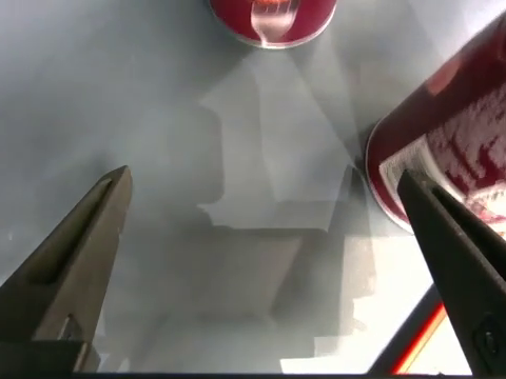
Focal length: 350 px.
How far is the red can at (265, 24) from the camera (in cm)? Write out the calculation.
Real span: about 5.2 cm
Opposite edges: (222, 24), (328, 24)
Apparent span = 328 - 222 = 106 px
Depth = focal length * real span / apparent span = 350 * 5.2 / 106 = 17.2 cm
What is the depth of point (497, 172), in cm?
9.2
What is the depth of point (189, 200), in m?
0.15
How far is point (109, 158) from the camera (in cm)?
15.7
